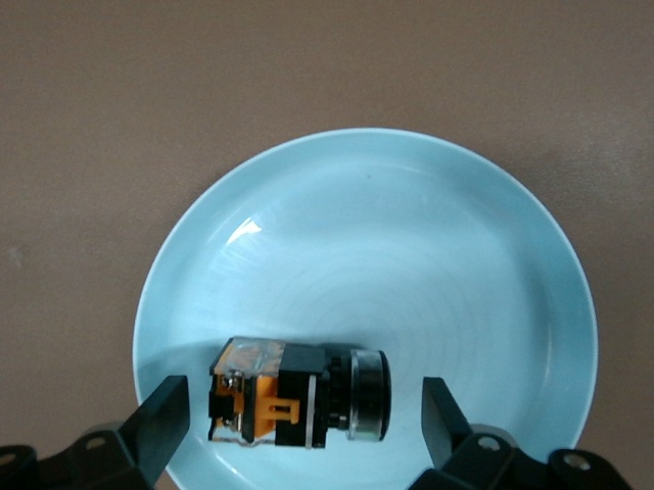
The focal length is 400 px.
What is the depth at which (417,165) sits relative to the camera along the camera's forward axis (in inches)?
6.28

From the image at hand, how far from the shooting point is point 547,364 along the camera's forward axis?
169mm

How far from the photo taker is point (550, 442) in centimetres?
16.6

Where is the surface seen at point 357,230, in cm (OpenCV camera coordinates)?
(1.1, -0.8, 16.6)

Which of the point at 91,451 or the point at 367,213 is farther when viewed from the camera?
the point at 367,213

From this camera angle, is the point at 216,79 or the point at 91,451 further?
the point at 216,79

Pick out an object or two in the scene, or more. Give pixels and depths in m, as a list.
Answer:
- orange switch (296, 397): 0.142 m
- light blue plate (409, 235): 0.167 m

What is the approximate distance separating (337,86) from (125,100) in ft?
0.29

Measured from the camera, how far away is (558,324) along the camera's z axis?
16.5cm

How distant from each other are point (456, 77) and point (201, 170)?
115 mm

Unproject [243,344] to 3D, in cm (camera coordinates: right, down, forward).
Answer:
(-3.6, 3.9, 16.4)

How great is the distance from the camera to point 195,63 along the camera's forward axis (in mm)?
164

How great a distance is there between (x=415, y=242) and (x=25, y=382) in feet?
0.60

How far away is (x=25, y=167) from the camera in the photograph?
0.17 m

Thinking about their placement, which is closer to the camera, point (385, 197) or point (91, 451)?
point (91, 451)

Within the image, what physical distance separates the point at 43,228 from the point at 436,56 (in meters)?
0.18

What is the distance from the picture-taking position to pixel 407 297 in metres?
0.17

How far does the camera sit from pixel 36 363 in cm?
17.6
